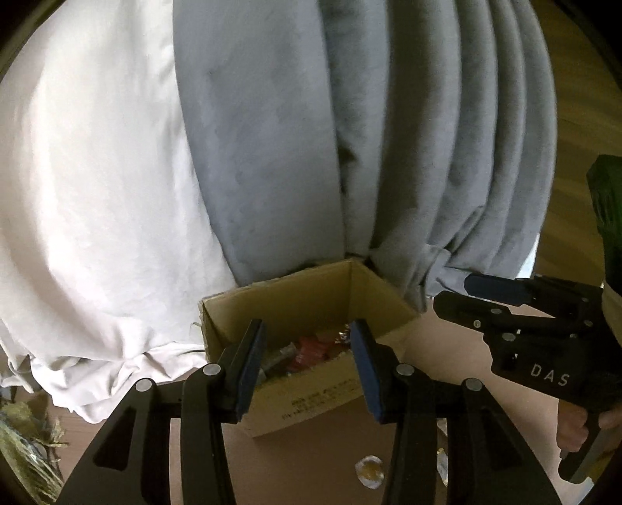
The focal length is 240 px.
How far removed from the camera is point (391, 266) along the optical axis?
13.12 inches

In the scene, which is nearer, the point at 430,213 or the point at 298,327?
the point at 430,213

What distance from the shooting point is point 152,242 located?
20.1 cm

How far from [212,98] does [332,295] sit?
0.324 m

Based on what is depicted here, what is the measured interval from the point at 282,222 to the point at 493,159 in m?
0.384

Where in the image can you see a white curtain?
(86, 194)

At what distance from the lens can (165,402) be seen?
0.062 meters

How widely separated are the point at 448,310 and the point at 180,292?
26.8 cm

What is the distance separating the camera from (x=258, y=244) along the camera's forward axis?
31.0cm

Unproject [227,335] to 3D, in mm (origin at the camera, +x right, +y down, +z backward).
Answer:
(-118, 105, -325)

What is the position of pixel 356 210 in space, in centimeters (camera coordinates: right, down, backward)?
(6.0, -6.6, -29.0)

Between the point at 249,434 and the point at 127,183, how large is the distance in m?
0.316

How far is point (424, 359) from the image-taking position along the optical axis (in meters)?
0.355

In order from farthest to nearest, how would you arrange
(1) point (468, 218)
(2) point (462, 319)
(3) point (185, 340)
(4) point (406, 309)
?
1. (1) point (468, 218)
2. (3) point (185, 340)
3. (4) point (406, 309)
4. (2) point (462, 319)

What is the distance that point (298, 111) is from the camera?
195 mm

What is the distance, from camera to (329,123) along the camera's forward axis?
204 millimetres

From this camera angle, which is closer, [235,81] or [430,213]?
[235,81]

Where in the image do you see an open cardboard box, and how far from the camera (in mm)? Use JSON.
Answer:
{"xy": [311, 385], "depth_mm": 218}

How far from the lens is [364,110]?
0.698ft

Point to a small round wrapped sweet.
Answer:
(370, 469)
